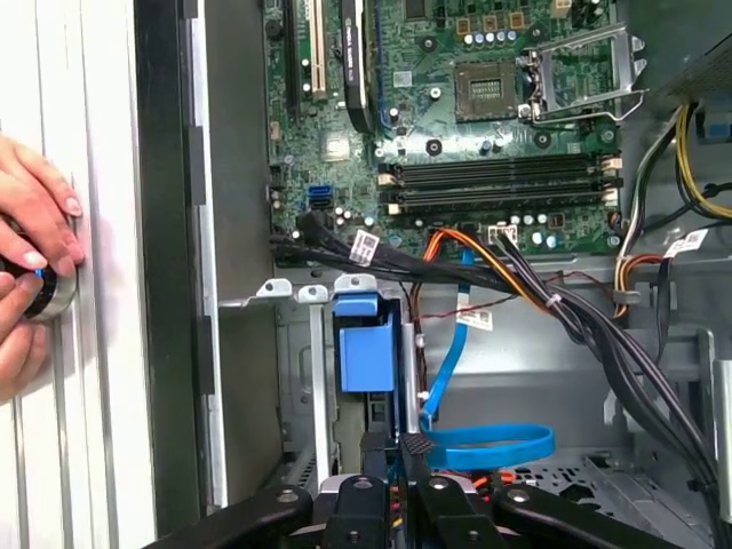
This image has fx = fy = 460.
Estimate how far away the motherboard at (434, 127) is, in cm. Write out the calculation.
Actual size: about 24.5 cm
Edge pixels: (268, 127), (615, 127)
Apparent size = 615 - 268 = 347 px
Distance = focal length * actual size / apparent size = 460 * 24.5 / 347 = 32.5 cm
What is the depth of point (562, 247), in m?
0.314
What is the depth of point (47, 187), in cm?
35.7
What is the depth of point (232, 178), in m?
0.242
